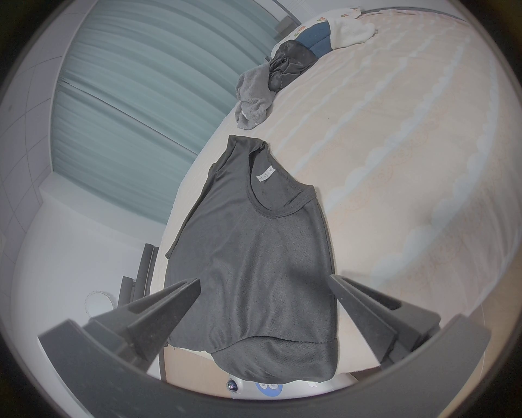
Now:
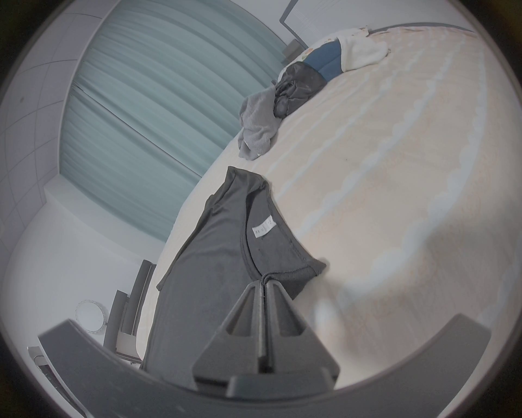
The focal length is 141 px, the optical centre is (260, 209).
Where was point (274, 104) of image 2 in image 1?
[269, 78]
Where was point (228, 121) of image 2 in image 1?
[222, 98]
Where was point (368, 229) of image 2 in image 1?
[342, 158]
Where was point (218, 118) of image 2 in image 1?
[211, 95]
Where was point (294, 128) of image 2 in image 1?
[287, 99]
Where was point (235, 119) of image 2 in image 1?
[229, 95]
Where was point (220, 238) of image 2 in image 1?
[227, 193]
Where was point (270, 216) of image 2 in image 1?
[270, 166]
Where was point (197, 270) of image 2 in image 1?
[207, 225]
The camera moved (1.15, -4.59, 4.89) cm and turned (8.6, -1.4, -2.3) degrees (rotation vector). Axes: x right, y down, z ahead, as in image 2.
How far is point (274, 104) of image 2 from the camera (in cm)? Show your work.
In image 1: (269, 78)
Lens distortion: too large to triangulate
Estimated depth ≈ 36.9 cm
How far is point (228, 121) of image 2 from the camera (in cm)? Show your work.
In image 1: (222, 98)
Lens distortion: too large to triangulate
Estimated depth ≈ 128.8 cm
